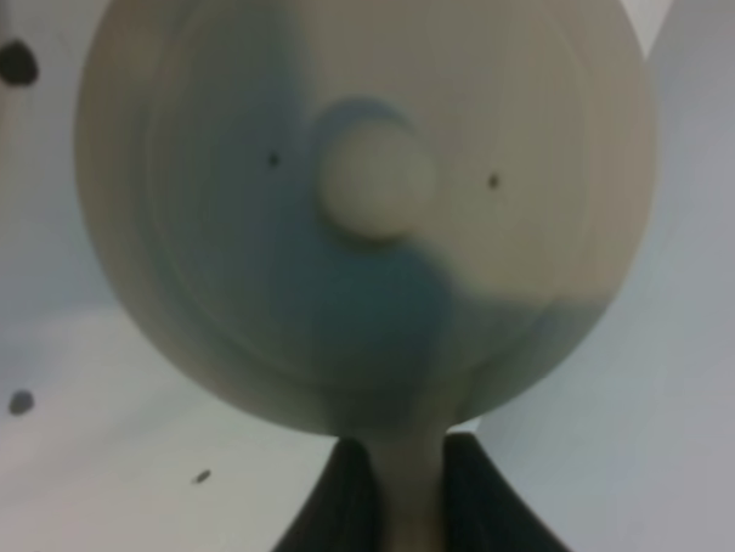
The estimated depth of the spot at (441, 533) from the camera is 10.8 cm.
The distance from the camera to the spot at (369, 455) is 10.8 cm.
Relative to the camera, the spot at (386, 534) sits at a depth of 10.7 cm.
